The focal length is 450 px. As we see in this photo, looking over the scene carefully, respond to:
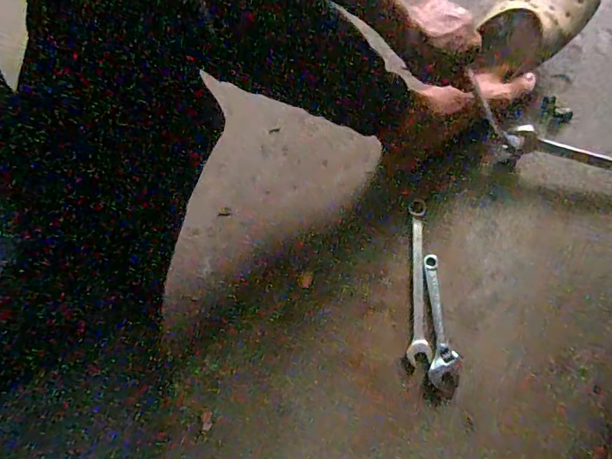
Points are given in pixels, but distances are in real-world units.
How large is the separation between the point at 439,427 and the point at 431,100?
0.361 m

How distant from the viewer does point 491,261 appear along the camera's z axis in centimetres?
55.1

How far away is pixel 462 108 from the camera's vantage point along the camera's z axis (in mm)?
527

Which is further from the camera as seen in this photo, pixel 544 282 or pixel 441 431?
pixel 544 282

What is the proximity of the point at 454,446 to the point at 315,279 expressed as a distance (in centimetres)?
23.9

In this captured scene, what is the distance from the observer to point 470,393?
485mm

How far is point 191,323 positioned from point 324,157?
0.902 feet

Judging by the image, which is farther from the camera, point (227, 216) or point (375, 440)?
point (227, 216)

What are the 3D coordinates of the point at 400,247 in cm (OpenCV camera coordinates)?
(12.0, 2.3, 56.7)

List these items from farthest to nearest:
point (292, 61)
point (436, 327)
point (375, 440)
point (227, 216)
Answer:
point (227, 216) → point (436, 327) → point (375, 440) → point (292, 61)

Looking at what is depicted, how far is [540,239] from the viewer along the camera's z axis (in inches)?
21.85

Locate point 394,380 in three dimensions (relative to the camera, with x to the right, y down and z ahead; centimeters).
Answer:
(9.8, 16.8, 49.6)

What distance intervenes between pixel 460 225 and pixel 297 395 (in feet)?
0.935

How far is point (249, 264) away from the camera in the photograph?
1.859 feet

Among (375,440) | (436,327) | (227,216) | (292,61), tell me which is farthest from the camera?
(227,216)

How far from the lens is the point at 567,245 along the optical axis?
0.552 m

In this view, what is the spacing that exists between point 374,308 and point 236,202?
0.733 ft

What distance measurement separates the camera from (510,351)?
1.669 feet

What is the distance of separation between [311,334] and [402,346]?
0.352 ft

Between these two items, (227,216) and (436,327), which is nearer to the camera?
(436,327)

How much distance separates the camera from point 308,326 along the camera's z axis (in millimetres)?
534

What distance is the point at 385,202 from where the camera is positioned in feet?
1.904

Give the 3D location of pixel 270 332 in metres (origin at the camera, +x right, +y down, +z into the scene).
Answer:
(-0.041, 0.119, 0.523)
